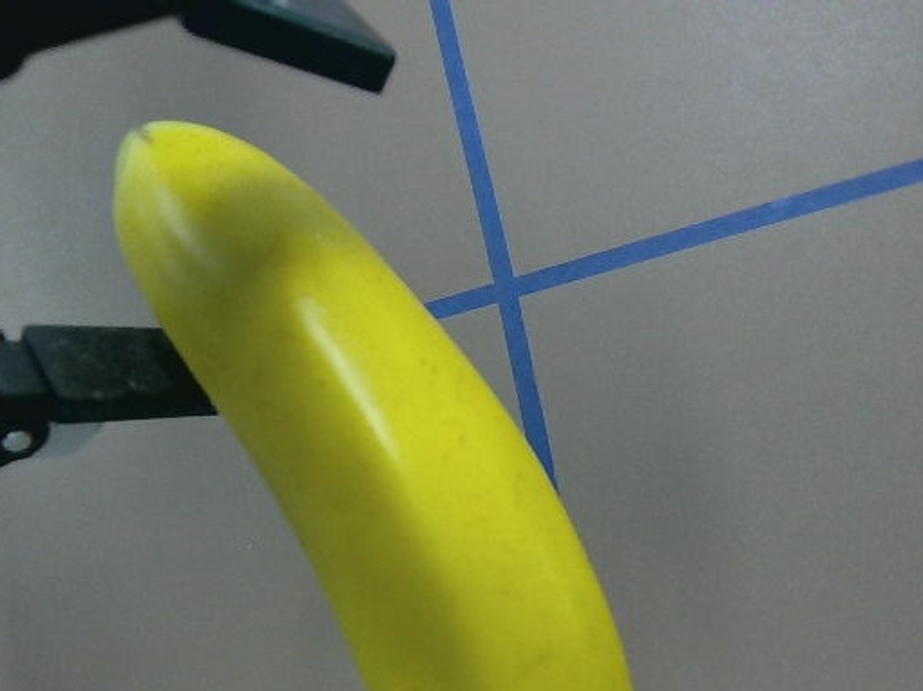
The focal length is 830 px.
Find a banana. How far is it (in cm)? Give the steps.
Position in the image: (420, 501)
Opposite edges: (298, 537), (520, 434)
Span in the image = sqrt((520 - 298)^2 + (537 - 434)^2) = 245 px
Actual span: about 4.0 cm
Distance from the camera = focal length * actual span / span in the image = 830 * 4.0 / 245 = 13.6 cm
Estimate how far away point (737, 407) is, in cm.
36.1
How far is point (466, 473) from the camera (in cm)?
12.6
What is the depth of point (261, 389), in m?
0.14
